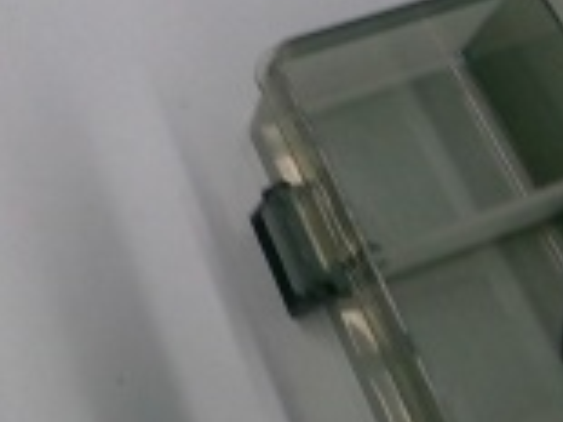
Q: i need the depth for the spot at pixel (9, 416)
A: 17.9 cm.
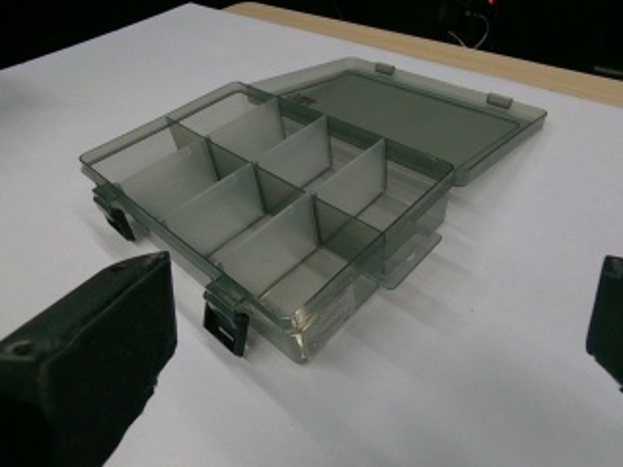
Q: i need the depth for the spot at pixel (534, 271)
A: 22.0 cm.
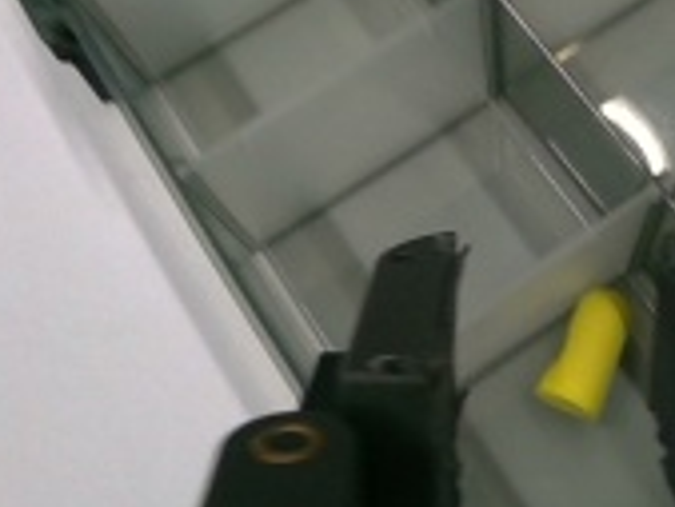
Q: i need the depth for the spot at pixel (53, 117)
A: 21.0 cm.
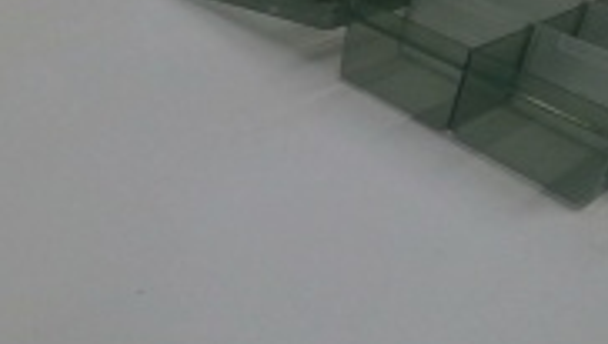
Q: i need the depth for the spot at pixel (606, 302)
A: 25.2 cm.
